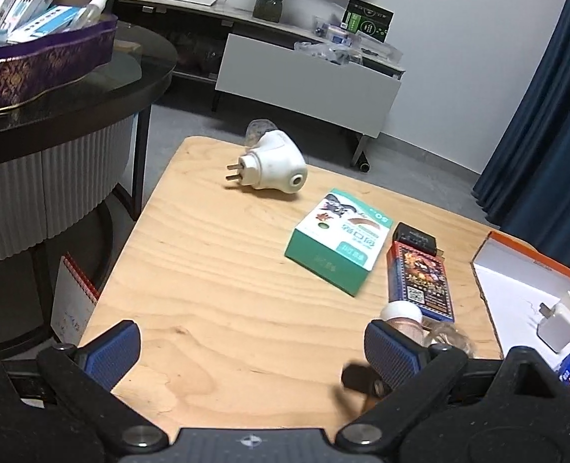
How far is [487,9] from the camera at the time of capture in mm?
1309

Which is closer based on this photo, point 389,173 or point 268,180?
point 268,180

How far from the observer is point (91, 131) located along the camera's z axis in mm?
323

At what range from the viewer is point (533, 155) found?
1.371 m

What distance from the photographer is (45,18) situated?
1.157ft

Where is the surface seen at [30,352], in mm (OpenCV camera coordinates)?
(-430, 207, 504)

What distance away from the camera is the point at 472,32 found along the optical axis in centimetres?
139.2

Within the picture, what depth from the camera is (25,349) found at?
496mm

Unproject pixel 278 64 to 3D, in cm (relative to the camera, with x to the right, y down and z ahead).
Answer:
(-1.4, -54.6, 113.8)

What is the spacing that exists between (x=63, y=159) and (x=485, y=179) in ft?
6.056

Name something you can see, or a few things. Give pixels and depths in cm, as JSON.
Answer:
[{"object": "white charger", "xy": [559, 325], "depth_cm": 31.9}, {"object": "green-and-white box", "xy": [337, 240], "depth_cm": 30.1}, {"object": "small black box", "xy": [414, 240], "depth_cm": 36.6}, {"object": "TV console", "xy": [304, 73], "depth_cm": 115.6}, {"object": "open orange-rimmed white box", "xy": [504, 293], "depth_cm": 38.7}, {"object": "wooden table", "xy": [215, 288], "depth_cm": 26.1}]

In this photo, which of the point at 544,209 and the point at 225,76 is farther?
the point at 544,209

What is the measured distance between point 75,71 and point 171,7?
101.6 cm

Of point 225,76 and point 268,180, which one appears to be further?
point 225,76

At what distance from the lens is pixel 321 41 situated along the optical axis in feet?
3.919

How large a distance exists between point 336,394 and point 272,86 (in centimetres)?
113.4

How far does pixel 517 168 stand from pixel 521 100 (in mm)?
419

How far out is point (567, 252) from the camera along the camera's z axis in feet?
3.766
